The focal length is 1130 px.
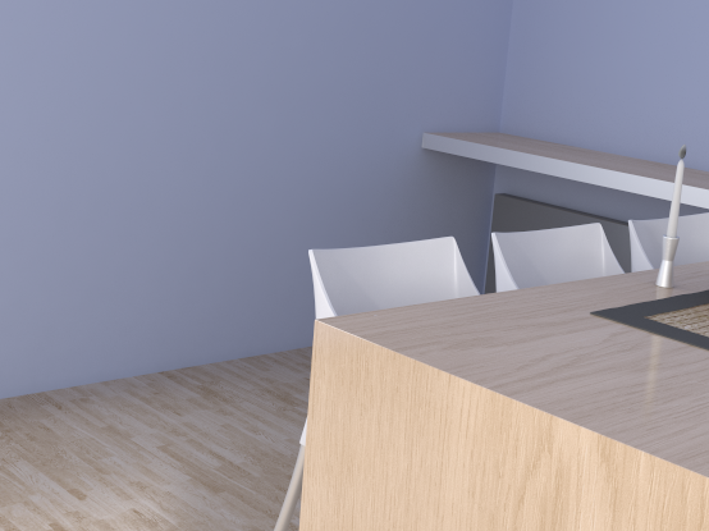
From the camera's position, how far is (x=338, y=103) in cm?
430

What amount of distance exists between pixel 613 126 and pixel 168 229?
5.86 feet

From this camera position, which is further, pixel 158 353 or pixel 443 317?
pixel 158 353

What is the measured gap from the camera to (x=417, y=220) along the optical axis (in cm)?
471

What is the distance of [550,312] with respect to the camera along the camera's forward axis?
7.77 feet

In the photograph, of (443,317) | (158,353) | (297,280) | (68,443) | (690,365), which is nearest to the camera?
(690,365)

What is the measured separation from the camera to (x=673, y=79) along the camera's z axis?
13.8 feet

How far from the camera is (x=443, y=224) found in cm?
481

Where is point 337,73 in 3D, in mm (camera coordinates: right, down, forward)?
(-63, -719, 4263)

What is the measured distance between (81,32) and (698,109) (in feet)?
7.20

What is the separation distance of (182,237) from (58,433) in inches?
33.3

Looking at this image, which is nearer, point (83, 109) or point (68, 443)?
point (68, 443)

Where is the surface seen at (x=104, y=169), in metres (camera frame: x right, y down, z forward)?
(-0.80, -0.31, 3.74)

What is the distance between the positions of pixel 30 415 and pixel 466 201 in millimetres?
2087

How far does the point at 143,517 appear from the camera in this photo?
2939 mm

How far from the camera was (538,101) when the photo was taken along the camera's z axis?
15.5ft

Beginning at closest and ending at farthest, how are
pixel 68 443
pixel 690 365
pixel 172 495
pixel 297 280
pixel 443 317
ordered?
pixel 690 365 → pixel 443 317 → pixel 172 495 → pixel 68 443 → pixel 297 280

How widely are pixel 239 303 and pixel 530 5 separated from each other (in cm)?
176

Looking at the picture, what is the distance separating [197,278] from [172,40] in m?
0.83

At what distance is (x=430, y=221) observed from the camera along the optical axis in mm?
4756

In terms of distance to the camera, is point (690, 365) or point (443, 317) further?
point (443, 317)

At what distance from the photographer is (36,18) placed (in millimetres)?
3492

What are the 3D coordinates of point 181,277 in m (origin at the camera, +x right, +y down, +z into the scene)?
(-0.60, 0.04, 4.03)
